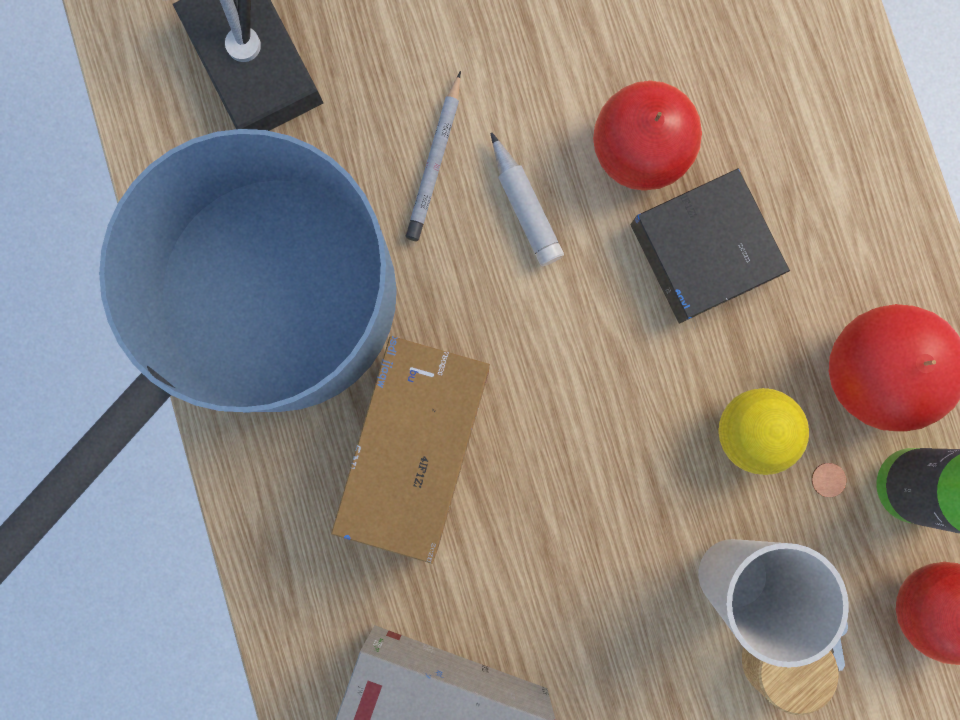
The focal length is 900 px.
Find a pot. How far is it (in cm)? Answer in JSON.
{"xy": [227, 297], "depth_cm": 62.4}
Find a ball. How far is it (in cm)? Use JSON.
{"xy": [763, 431], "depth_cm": 56.4}
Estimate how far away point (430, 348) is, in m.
0.552
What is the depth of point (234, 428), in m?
0.621
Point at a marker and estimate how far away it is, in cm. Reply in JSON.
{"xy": [526, 206], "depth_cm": 61.5}
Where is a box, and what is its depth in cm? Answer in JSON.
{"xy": [709, 245], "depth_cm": 60.2}
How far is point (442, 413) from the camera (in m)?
0.548
